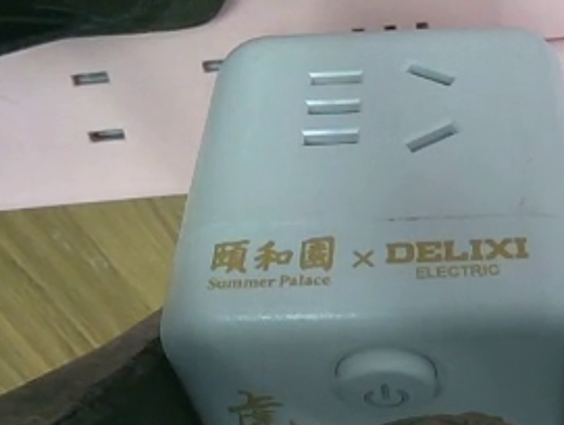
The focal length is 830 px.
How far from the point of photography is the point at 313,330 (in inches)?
3.91

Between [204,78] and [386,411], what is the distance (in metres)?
0.087

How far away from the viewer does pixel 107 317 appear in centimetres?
24.0

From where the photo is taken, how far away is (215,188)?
11.3cm

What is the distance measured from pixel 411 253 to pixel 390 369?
15 millimetres

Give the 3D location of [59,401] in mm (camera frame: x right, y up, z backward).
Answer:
(-23, -20, -95)

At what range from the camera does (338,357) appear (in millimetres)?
102

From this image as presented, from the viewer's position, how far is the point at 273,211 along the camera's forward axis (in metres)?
0.108

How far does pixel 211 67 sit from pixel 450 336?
3.74 inches

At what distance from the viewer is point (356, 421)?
114 millimetres

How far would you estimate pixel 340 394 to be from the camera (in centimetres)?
10.8

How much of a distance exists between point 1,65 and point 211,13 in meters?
0.049

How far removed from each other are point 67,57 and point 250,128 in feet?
0.233

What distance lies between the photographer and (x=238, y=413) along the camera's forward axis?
0.114 m

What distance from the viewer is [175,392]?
0.111 meters

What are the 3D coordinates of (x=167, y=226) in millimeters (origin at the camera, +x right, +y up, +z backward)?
(-29, -3, -222)

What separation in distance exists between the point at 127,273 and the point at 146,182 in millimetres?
53

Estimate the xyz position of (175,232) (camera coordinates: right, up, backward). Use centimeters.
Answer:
(-2.7, -0.5, -22.3)
